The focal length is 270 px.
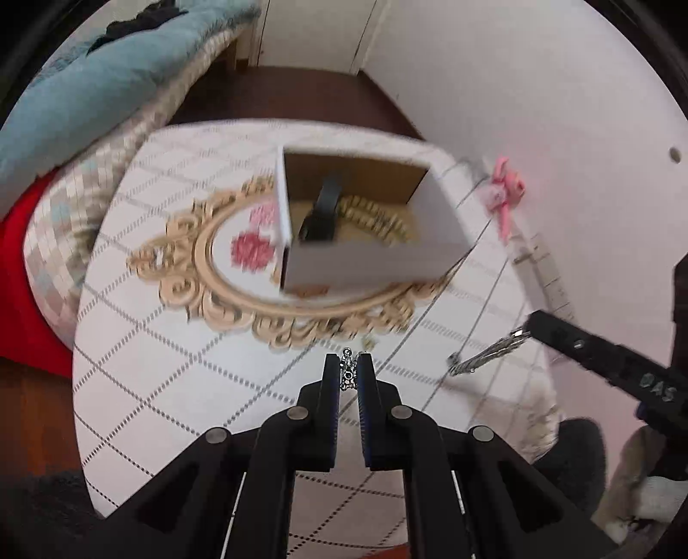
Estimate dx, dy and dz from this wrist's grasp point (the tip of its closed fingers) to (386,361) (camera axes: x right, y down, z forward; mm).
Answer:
(36, 28, 99)

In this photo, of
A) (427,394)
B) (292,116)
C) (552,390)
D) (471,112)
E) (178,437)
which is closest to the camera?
(178,437)

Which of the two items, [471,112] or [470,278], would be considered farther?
[471,112]

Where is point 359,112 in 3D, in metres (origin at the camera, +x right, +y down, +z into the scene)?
(0.077, -1.077, 1.317)

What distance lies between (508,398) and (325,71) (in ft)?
7.852

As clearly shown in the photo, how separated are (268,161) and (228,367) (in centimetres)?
25.6

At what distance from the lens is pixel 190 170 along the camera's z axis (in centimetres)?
26.4

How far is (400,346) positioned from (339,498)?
0.149 meters

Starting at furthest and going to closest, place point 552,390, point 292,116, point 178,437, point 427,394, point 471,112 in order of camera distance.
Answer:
point 292,116 > point 471,112 > point 552,390 > point 427,394 > point 178,437

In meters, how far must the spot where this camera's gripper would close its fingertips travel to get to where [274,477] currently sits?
0.079

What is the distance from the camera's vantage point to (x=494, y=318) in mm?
291

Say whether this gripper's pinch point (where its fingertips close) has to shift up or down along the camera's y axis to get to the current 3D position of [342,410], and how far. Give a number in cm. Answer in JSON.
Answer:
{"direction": "down", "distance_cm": 6.2}

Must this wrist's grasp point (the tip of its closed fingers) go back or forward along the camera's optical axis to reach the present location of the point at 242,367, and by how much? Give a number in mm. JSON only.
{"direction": "forward", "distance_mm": 63}

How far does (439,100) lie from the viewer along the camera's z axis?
100.5 cm

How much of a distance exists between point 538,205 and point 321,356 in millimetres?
882

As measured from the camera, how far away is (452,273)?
301mm

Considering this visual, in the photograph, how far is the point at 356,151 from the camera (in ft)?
1.184

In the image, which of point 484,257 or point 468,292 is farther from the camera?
point 484,257

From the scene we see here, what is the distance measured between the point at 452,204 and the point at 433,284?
0.091m

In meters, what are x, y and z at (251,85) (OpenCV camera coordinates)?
(-0.607, -1.312, 1.215)

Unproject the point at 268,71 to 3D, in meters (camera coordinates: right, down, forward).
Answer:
(-0.580, -1.648, 1.388)

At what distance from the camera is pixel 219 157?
28.4 cm

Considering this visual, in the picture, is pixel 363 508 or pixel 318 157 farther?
pixel 318 157

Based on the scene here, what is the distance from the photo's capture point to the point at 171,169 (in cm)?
25.7

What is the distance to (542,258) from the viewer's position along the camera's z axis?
699 millimetres

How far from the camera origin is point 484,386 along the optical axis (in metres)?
0.245

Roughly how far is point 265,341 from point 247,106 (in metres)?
1.430
